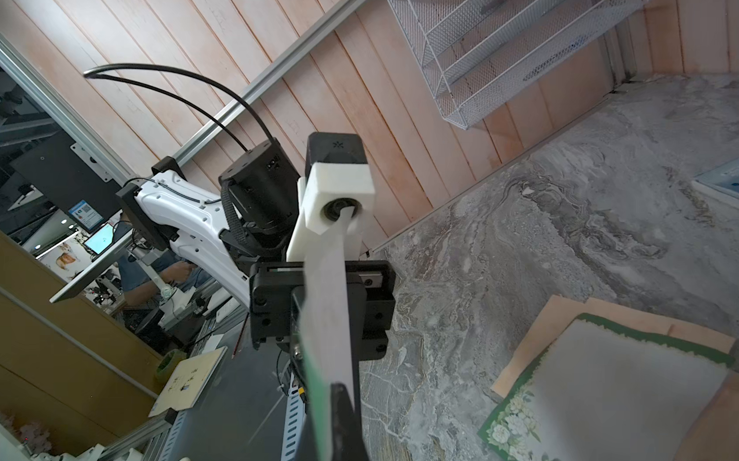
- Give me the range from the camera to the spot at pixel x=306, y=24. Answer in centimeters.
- 58 centimeters
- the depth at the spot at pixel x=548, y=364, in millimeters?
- 348 millimeters
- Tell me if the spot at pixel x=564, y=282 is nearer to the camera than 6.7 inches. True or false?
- false
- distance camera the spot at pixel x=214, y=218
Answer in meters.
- 0.35 meters
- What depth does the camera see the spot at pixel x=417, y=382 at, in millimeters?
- 424 millimeters
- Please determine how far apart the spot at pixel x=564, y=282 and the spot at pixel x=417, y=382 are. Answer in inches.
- 9 inches
